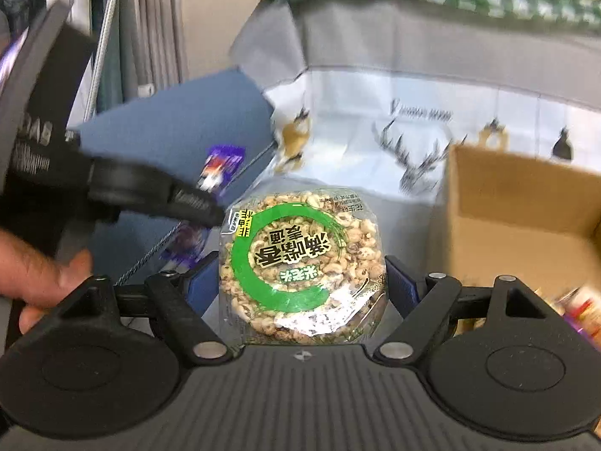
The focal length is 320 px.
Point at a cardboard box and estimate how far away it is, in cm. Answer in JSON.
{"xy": [531, 205], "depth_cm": 34.6}
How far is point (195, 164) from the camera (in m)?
0.388
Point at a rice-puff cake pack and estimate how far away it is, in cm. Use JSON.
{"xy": [302, 264], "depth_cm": 11.9}
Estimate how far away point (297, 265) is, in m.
0.119
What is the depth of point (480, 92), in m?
0.532
